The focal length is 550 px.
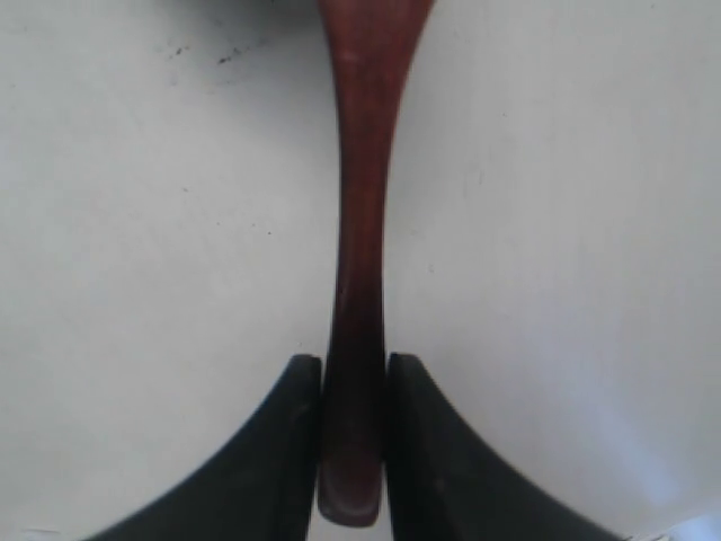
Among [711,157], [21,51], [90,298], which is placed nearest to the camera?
[21,51]

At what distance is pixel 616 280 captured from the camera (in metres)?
0.29

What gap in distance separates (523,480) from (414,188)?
16.6 centimetres

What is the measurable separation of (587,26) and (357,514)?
184mm

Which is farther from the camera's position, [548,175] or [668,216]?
[668,216]

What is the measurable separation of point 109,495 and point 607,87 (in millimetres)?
317

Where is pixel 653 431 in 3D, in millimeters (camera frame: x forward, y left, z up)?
(404, -212, -132)

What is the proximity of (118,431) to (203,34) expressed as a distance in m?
0.20

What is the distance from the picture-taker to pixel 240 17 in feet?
0.58

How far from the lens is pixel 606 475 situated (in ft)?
1.41

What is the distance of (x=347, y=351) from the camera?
0.10m

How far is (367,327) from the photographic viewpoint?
103 millimetres

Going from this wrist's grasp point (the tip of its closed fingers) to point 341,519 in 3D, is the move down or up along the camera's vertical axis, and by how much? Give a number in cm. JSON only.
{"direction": "down", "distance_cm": 2.1}

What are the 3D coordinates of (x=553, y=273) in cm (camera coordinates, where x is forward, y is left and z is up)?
(28.0, -9.8, -1.3)

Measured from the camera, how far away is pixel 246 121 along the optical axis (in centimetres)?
19.7

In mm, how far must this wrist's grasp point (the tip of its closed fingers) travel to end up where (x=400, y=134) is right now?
121

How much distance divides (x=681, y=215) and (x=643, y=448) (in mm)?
222

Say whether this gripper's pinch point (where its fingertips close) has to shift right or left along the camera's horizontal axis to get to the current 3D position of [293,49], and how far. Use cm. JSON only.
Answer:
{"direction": "left", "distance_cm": 2.1}

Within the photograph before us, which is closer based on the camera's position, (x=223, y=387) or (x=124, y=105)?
(x=124, y=105)

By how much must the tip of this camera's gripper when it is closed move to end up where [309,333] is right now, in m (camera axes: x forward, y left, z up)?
(0.146, 0.024, -0.009)

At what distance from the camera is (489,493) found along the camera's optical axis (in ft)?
0.23

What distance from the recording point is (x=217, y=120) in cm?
19.5

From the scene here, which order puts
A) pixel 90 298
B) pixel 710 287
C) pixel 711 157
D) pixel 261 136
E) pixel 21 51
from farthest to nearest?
pixel 710 287
pixel 711 157
pixel 90 298
pixel 261 136
pixel 21 51

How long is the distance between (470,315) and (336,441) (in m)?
0.19

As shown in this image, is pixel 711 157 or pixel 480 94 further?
pixel 711 157

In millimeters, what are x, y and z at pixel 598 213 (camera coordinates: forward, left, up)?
(262, -112, 16)

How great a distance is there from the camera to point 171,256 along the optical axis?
22.4cm
